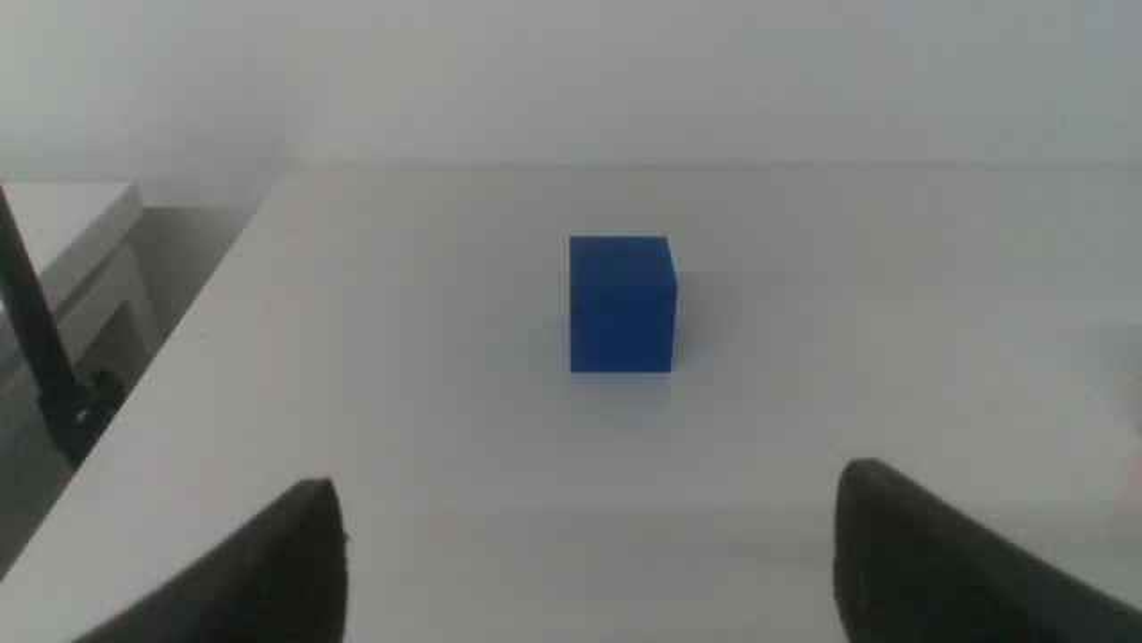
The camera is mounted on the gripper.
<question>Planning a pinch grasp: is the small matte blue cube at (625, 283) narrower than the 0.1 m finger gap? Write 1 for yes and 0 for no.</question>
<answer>1</answer>
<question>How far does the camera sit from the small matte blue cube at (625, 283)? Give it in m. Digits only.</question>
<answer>0.370</answer>
